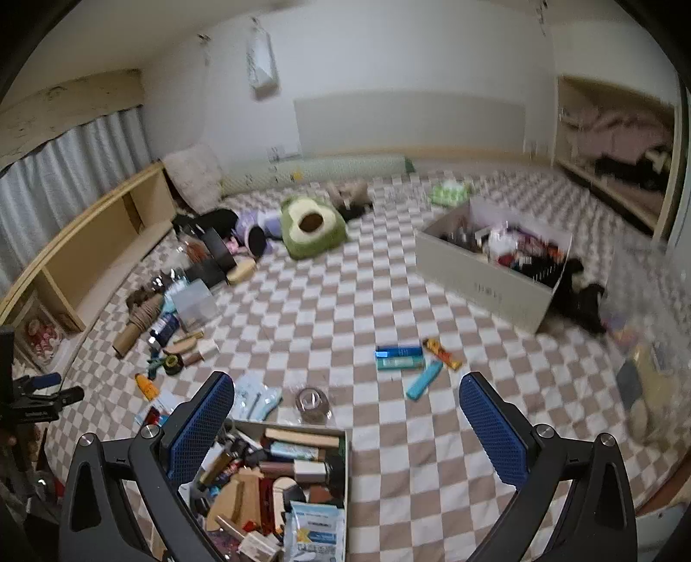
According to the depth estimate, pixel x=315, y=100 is 0.975 m from the camera.
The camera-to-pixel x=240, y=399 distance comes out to 0.391 m.
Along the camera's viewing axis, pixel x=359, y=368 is 0.434 m out.
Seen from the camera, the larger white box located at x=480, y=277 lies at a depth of 0.458 m.
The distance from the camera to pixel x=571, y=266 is 0.424 m.
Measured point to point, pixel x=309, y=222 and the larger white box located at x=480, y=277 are 0.439 m apart.
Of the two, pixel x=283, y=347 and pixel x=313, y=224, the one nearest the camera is pixel x=283, y=347.
